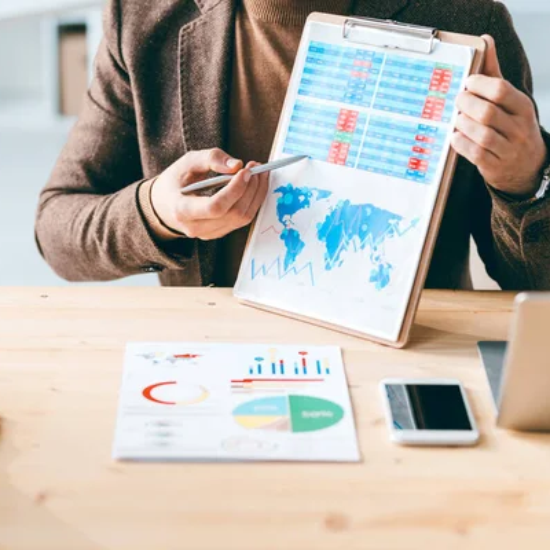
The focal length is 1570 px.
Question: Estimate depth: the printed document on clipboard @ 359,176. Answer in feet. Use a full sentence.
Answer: In camera coordinates, the printed document on clipboard @ 359,176 has a depth of 5 feet.

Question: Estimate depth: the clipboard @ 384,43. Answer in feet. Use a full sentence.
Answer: In camera coordinates, the clipboard @ 384,43 has a depth of 5 feet.

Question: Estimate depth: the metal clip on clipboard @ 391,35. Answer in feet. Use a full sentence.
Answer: In camera coordinates, the metal clip on clipboard @ 391,35 has a depth of 5 feet.

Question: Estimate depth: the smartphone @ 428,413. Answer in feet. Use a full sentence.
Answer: In camera coordinates, the smartphone @ 428,413 has a depth of 5 feet.

